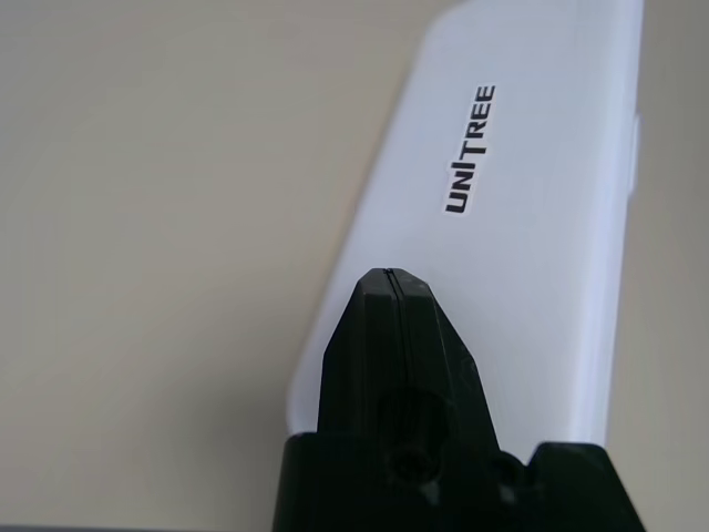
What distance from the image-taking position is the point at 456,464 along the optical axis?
61mm

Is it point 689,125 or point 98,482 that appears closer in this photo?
point 98,482

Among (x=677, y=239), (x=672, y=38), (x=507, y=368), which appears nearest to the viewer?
(x=507, y=368)

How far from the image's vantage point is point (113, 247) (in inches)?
7.31

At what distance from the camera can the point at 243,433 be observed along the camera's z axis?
15.1 centimetres

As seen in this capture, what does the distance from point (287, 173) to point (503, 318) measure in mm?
111

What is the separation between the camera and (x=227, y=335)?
0.165m

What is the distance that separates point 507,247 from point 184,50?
20.4 cm

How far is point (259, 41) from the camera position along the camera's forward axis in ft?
0.789

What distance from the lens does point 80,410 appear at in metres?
0.159

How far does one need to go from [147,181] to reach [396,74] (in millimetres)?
128

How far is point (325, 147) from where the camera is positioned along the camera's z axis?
0.199 m

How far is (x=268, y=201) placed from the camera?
18.9cm

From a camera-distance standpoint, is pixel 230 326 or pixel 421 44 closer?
pixel 230 326

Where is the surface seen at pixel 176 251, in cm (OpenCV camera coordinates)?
(-7.4, -0.7, 18.3)

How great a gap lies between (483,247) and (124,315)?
0.459 feet

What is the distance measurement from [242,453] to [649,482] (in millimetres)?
132

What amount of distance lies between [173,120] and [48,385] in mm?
131

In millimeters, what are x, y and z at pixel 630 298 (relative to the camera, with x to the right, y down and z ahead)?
(104, 12, 162)

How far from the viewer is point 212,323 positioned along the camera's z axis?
16.8 centimetres

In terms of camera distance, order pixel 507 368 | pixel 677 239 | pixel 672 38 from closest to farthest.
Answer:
pixel 507 368 → pixel 677 239 → pixel 672 38

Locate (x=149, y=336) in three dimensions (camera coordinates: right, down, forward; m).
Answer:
(-0.079, 0.027, 0.168)
